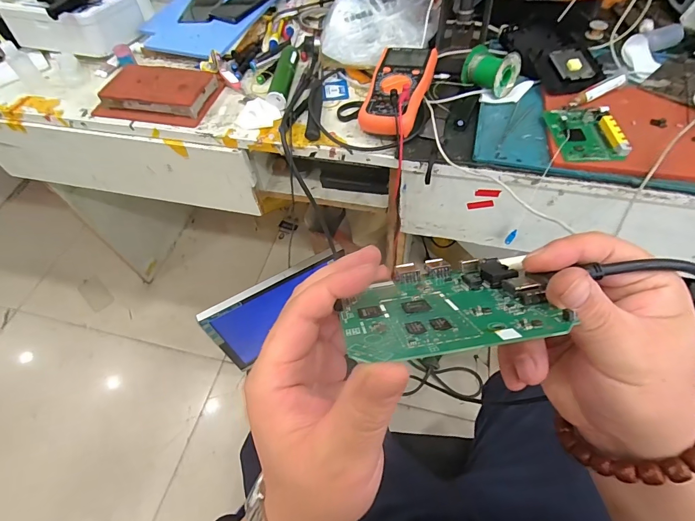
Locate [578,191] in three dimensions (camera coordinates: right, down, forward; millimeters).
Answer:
(321, -96, 517)

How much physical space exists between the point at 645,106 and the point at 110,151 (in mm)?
906

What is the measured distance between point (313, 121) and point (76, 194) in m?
0.828

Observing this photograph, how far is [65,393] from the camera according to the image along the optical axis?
120.9 centimetres

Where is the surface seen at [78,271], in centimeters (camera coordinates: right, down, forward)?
(-103.3, 4.1, 142.5)

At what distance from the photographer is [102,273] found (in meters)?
1.397

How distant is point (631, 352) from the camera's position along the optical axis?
174 millimetres

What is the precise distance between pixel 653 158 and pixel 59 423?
64.43 inches

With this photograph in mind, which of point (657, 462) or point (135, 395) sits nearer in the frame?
point (657, 462)

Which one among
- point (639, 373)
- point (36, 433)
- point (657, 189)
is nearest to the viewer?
point (639, 373)

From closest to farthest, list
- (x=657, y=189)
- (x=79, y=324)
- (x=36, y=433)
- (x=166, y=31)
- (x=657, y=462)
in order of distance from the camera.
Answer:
1. (x=657, y=462)
2. (x=657, y=189)
3. (x=166, y=31)
4. (x=36, y=433)
5. (x=79, y=324)

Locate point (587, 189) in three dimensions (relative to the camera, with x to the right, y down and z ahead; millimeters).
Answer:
(332, -98, 514)

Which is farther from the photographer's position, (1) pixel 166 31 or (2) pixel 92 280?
(2) pixel 92 280

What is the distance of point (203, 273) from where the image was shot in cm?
145.1

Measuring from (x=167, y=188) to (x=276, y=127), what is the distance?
0.279m

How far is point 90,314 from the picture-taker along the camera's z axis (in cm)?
134.7

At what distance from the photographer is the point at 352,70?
678mm

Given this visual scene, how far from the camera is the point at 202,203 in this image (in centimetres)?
74.4

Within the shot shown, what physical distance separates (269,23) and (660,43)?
0.735 meters

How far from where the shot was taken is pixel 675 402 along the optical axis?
17.9 centimetres

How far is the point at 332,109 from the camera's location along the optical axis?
0.627 metres

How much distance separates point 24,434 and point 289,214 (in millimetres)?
1138

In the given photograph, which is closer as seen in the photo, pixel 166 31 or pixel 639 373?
pixel 639 373
